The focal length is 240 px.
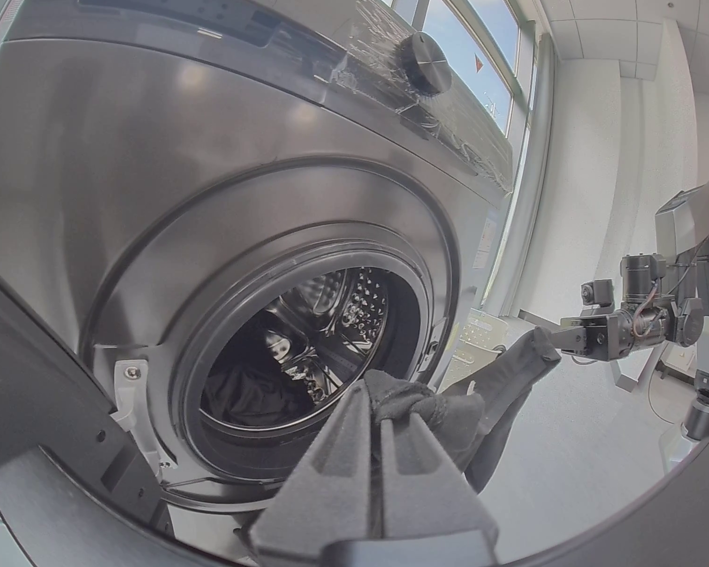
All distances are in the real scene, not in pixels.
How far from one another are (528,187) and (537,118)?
623 millimetres

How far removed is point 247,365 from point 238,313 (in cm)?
37.7

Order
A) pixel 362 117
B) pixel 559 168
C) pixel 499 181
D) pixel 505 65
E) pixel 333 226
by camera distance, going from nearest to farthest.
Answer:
pixel 362 117
pixel 333 226
pixel 499 181
pixel 505 65
pixel 559 168

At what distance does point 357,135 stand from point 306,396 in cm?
50.6

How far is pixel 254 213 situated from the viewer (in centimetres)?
14.3

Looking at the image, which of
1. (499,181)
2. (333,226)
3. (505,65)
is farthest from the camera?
(505,65)

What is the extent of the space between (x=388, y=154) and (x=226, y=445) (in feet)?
1.16

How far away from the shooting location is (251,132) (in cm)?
11.5

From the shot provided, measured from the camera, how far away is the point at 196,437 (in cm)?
17.0

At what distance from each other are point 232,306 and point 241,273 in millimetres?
24

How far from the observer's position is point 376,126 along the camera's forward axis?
158 millimetres

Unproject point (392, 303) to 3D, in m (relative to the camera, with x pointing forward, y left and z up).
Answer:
(0.368, -0.057, -0.032)

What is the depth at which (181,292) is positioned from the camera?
0.436 feet

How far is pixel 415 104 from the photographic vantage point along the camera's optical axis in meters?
0.16

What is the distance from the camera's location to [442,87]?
0.16 m

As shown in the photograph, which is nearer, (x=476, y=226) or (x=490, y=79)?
(x=476, y=226)

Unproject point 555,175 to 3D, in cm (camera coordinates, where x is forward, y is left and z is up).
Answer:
(157.0, -175.8, 90.1)

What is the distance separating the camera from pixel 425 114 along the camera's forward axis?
174mm

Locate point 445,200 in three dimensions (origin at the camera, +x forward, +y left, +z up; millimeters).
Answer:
(247, -100, 91)

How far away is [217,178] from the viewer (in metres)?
0.12

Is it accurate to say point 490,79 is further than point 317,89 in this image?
Yes

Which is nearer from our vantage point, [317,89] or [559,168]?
[317,89]

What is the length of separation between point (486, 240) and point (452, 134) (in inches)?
8.35
